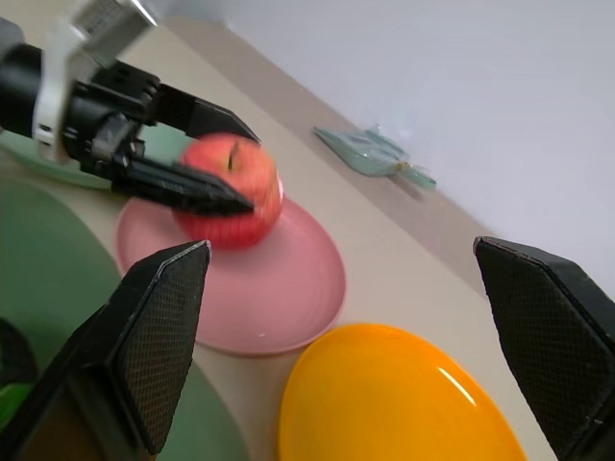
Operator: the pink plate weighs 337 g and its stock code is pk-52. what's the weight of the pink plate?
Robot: 337 g
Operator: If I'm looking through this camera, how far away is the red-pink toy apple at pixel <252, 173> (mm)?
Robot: Approximately 240 mm.
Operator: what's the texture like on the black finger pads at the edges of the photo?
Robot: they have a fine, grid-like texture.
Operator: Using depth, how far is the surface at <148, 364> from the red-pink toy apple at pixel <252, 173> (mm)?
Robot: It's about 185 mm.
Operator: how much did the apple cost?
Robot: i can't tell what the apple cost from a photo.
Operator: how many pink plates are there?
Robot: just one
